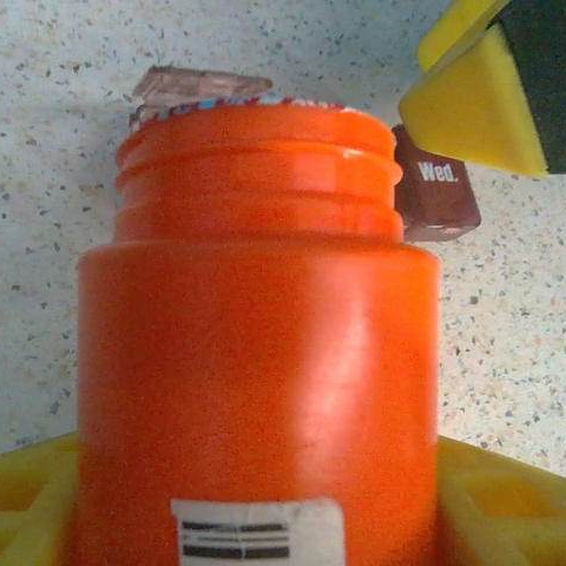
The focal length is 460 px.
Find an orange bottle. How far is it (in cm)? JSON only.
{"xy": [257, 309], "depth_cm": 5.1}
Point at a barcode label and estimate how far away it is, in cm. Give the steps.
Location: (297, 533)
Endpoints: (178, 532), (343, 532)
Apparent size = 343 - 178 = 165 px
Physical size ≈ 1.9 cm
Depth = focal length × physical size / apparent size = 460 × 1.9 / 165 = 5.3 cm
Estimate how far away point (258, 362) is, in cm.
5.1
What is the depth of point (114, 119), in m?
0.149
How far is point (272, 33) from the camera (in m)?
0.184
